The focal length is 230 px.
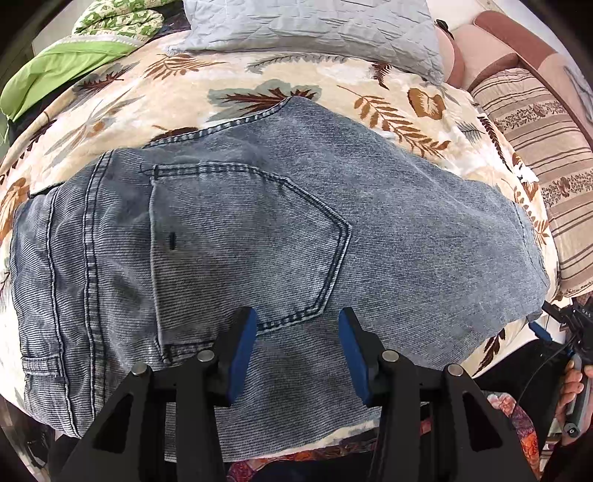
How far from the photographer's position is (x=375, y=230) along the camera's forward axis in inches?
6.17

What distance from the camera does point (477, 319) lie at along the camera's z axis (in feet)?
0.481

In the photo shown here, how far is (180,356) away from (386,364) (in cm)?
9.1

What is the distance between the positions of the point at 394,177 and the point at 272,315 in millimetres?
152

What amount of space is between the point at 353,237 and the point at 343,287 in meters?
0.036

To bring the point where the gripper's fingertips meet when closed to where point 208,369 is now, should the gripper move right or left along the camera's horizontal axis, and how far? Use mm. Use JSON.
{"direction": "left", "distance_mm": 30}

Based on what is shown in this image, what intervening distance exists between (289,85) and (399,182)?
209 mm

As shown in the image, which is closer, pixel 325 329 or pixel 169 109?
pixel 325 329

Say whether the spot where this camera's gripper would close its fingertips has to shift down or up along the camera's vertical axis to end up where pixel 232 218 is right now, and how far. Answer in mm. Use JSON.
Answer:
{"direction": "up", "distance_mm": 55}

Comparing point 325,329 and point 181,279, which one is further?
point 325,329

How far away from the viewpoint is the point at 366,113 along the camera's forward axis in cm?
25.3

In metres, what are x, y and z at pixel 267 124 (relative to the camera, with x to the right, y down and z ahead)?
(-0.025, -0.114, 0.175)

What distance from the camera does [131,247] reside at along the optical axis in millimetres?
95

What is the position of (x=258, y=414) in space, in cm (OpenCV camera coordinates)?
(-1.8, 7.7, 8.9)

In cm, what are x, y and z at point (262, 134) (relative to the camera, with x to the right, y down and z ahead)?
(-2.7, -10.2, 17.1)

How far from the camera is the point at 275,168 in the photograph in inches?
6.30

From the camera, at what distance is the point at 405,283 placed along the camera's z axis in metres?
0.146

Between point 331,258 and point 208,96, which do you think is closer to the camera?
point 331,258

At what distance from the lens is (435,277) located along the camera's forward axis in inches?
5.98

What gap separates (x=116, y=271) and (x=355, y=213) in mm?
156

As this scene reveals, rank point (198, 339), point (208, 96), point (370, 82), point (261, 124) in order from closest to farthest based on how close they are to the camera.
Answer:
point (198, 339) < point (261, 124) < point (208, 96) < point (370, 82)

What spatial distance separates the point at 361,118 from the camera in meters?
0.244

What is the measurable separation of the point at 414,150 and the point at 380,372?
0.863 feet

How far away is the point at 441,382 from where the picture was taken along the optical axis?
0.200 ft

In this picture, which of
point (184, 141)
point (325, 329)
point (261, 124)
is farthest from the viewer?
point (261, 124)

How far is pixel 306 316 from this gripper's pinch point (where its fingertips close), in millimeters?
8

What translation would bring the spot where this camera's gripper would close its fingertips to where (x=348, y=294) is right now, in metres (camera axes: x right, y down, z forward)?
(0.033, -0.010, 0.007)
